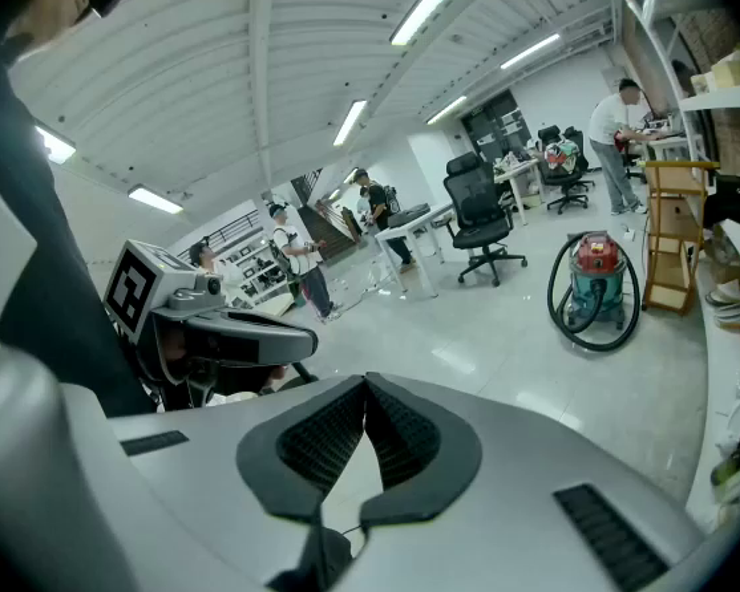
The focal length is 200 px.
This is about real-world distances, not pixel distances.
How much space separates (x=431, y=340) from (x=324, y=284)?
169.7 centimetres

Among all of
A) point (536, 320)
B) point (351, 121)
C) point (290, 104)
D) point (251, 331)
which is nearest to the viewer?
point (251, 331)

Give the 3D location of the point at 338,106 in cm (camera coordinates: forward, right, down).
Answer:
(246.0, -51.0, -308.6)

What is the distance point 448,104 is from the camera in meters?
3.075

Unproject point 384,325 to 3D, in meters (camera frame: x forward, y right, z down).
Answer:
(1.997, 0.145, 0.298)

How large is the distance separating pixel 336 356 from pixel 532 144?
5717 millimetres

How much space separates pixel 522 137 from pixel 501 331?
19.748 feet

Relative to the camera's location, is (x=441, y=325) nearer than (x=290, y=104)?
Yes

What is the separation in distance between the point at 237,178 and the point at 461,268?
13.812ft

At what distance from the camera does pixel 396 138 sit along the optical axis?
4.201m

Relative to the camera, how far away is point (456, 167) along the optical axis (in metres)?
1.764

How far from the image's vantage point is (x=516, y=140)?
9.611 ft

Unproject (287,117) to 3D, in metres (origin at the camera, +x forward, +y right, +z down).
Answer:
(2.160, -1.206, -2.595)

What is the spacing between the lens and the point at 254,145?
2.391 m

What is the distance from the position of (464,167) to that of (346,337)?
85.91 inches

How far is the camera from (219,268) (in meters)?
1.607

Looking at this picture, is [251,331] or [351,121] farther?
[351,121]

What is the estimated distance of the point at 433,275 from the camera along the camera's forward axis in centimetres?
245.5

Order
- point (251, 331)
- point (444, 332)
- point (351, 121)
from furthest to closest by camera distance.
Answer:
point (351, 121) → point (444, 332) → point (251, 331)

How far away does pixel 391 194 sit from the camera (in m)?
2.721

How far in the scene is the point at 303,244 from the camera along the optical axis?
2.407m

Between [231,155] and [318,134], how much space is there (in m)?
1.669

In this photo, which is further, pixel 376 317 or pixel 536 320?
pixel 376 317
